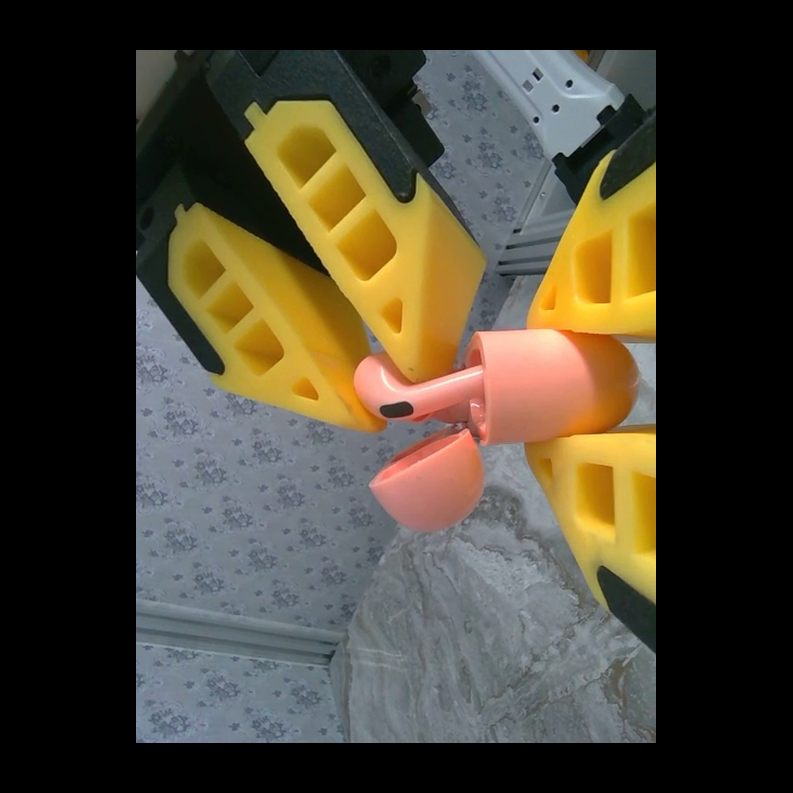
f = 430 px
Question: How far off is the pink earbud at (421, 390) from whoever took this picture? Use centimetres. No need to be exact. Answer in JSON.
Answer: {"estimate_cm": 8}

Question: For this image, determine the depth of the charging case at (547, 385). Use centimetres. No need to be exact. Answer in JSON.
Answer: {"estimate_cm": 7}

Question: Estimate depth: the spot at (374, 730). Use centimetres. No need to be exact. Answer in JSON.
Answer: {"estimate_cm": 54}

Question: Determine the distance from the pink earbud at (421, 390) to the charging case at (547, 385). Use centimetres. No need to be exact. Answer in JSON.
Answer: {"estimate_cm": 2}

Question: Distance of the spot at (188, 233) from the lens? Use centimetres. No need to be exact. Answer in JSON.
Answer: {"estimate_cm": 10}

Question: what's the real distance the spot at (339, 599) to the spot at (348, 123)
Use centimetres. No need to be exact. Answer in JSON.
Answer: {"estimate_cm": 81}

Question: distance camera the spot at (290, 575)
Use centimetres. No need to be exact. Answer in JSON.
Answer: {"estimate_cm": 72}

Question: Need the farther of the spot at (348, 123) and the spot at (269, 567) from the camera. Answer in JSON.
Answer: {"estimate": "spot at (269, 567)"}

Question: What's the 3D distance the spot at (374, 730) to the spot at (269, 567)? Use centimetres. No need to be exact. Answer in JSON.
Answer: {"estimate_cm": 28}

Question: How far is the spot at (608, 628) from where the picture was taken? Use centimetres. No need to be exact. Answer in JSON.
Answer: {"estimate_cm": 34}

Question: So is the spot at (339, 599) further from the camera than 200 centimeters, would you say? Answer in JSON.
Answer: {"estimate": false}

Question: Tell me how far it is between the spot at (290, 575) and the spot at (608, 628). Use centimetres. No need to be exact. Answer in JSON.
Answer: {"estimate_cm": 53}

